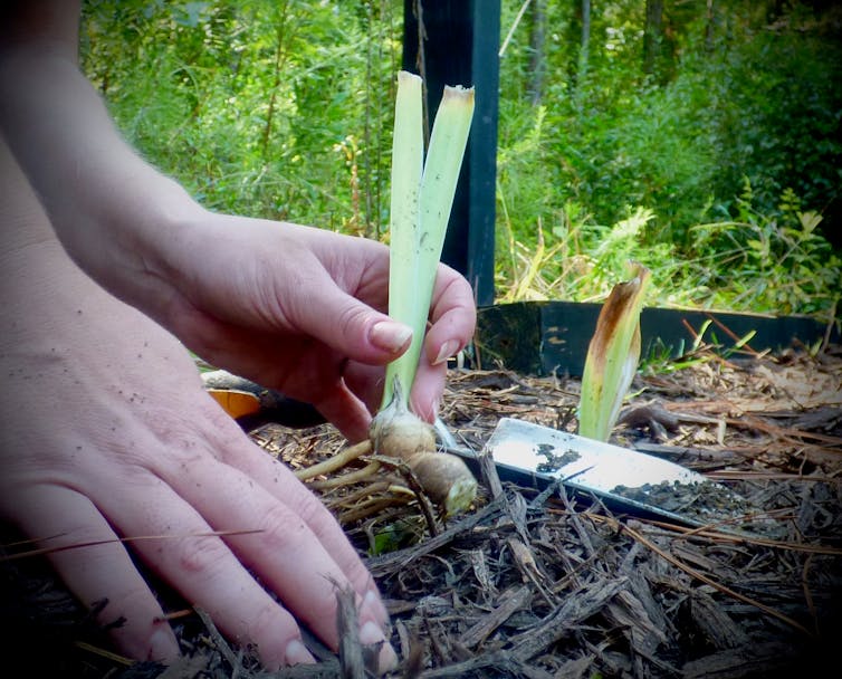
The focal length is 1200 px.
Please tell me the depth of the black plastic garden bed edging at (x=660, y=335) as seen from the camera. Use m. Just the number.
0.979
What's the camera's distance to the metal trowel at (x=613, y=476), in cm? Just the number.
60.2
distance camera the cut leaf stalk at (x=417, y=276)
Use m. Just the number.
0.595
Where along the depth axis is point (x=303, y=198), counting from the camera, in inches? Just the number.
47.5
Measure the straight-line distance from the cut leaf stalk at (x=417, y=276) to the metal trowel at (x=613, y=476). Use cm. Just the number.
14.1
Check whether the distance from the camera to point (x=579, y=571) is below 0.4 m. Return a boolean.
false
